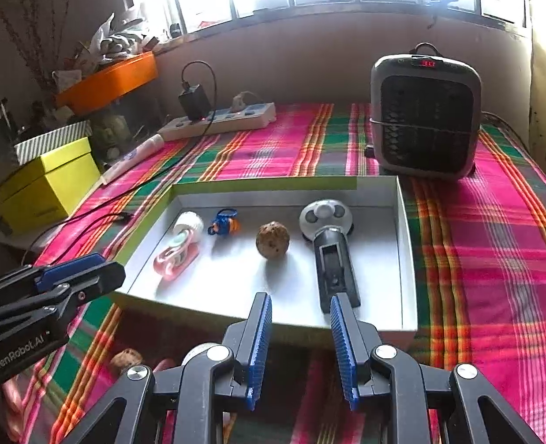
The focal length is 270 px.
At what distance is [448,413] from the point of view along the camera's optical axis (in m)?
0.051

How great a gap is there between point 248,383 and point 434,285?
16.2cm

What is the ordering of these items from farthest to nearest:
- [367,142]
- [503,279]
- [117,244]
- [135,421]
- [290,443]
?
[367,142] → [117,244] → [503,279] → [290,443] → [135,421]

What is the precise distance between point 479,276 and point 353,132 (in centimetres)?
29.3

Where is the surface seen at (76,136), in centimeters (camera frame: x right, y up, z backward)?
(-41.9, 18.2, -44.2)

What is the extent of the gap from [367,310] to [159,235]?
220 mm

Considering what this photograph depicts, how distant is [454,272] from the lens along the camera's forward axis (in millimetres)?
173

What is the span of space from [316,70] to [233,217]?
44.0 cm

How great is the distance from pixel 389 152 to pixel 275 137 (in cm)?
21.0

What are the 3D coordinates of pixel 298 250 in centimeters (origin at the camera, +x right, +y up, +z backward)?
(2.2, -2.4, -22.7)

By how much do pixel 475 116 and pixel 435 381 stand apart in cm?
24.9

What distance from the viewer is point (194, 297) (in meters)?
0.212

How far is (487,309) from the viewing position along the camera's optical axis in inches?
5.60

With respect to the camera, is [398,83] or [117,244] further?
[117,244]

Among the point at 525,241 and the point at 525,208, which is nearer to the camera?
the point at 525,241

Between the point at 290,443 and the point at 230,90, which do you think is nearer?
the point at 290,443

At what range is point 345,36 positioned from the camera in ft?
1.501

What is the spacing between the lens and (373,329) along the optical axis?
0.087 m

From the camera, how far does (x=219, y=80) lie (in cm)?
58.9

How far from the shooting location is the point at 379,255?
203 mm

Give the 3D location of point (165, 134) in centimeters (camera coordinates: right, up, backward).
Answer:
(-23.3, 18.7, -52.9)

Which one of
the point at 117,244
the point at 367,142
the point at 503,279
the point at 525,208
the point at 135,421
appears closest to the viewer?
the point at 135,421

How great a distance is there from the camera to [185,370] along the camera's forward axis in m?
0.069
